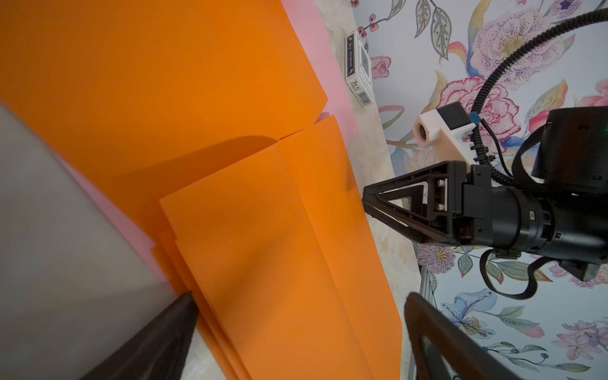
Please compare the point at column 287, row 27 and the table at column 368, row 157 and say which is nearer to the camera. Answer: the point at column 287, row 27
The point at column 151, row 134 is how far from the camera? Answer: 0.092m
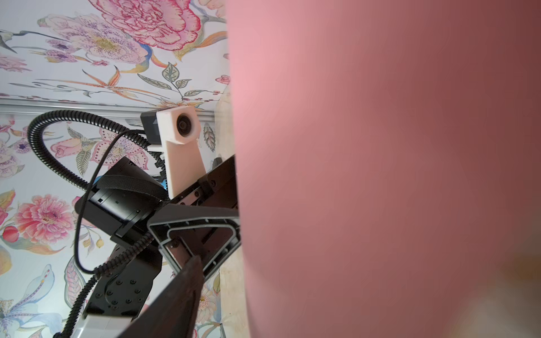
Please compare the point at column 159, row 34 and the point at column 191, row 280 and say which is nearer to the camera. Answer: the point at column 191, row 280
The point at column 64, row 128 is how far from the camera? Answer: 0.557m
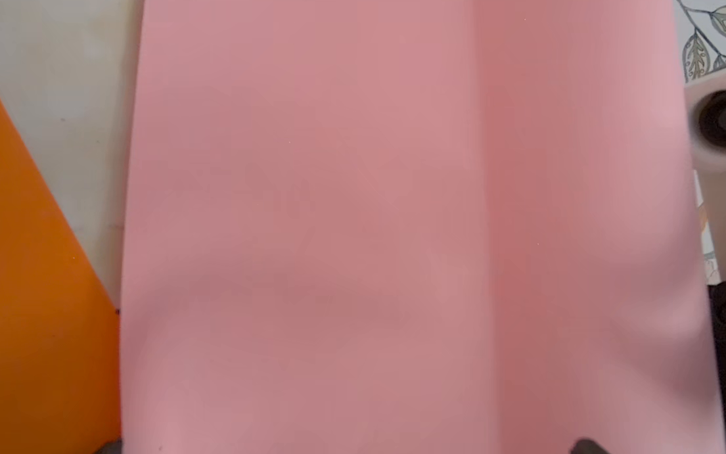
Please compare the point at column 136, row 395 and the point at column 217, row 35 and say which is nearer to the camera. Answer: the point at column 136, row 395
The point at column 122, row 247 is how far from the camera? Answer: 0.107m
